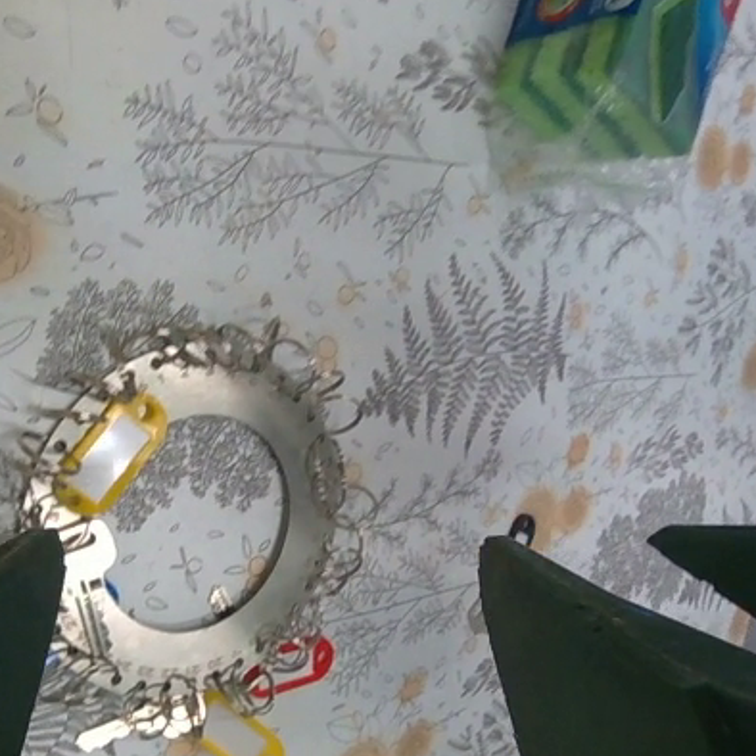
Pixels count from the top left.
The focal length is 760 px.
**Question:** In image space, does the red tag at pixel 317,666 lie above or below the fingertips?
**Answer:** below

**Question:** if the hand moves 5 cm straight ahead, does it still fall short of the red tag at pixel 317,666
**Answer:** yes

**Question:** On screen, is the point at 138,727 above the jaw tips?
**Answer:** no

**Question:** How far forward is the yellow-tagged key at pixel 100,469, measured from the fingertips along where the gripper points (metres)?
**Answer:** 0.080 m

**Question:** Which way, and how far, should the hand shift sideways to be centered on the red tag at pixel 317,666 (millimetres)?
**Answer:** right 21 mm

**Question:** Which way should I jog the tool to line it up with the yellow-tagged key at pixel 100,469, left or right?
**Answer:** left

